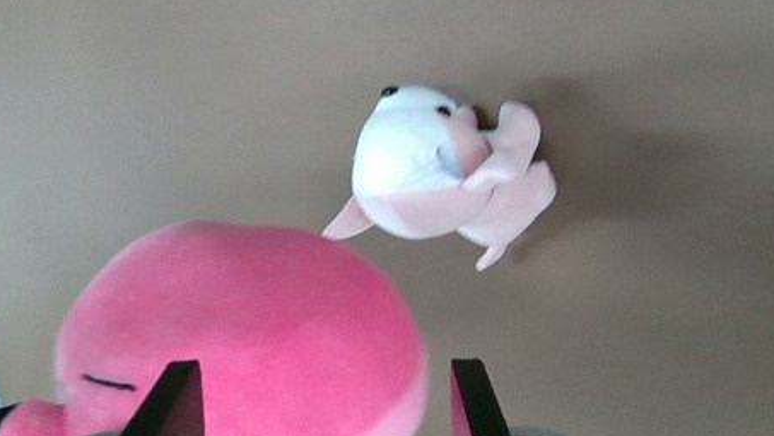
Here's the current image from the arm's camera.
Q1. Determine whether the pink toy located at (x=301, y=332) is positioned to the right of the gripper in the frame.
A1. nope

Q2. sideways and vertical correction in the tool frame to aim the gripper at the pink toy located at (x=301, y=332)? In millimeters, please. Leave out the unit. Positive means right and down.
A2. (-16, 29)

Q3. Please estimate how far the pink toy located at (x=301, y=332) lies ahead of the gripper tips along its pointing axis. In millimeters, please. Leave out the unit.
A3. 105

